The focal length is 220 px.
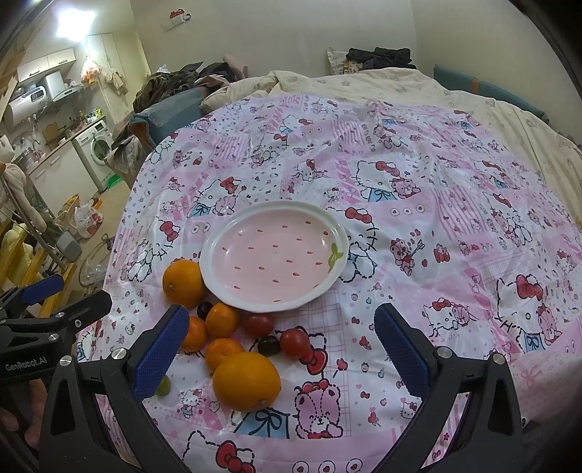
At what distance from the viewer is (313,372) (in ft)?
0.641

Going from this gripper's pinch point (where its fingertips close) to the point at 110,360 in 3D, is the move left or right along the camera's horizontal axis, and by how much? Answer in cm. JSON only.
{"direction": "left", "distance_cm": 6.4}

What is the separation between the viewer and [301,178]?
415 millimetres

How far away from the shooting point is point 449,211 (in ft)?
0.943

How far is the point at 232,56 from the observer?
1103 mm

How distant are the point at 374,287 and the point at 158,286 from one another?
0.293 metres

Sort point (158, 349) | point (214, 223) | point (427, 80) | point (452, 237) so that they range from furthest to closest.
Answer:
point (427, 80) → point (214, 223) → point (452, 237) → point (158, 349)

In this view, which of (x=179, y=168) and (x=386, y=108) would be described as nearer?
(x=179, y=168)

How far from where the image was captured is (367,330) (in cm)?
20.6

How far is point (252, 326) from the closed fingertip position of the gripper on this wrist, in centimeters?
11.5

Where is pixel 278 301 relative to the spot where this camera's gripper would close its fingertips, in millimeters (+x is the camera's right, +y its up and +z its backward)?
(-5, -31, -125)

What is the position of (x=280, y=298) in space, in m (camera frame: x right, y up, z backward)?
(-0.002, -0.066, -0.258)

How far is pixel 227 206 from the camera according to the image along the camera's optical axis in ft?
1.293

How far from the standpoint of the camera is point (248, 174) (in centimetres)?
47.2

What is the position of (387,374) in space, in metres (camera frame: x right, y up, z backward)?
(0.099, -0.125, -0.168)

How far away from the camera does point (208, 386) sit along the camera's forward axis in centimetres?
19.9

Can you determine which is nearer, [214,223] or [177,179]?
[214,223]

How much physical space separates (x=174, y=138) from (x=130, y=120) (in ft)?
0.465

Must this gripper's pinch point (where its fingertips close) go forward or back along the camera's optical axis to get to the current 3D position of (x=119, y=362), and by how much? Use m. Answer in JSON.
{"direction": "back", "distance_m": 0.074}

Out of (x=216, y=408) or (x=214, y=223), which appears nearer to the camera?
(x=216, y=408)

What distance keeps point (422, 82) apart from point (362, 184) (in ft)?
3.359

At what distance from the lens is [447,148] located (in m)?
0.420

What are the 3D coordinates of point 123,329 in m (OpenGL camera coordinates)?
(-0.221, -0.120, -0.237)

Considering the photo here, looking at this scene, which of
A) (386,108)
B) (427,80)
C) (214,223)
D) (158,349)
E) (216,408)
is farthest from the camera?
(427,80)

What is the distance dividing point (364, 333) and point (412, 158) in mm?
386

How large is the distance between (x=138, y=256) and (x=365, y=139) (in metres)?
0.546

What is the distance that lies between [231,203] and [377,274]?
0.908ft
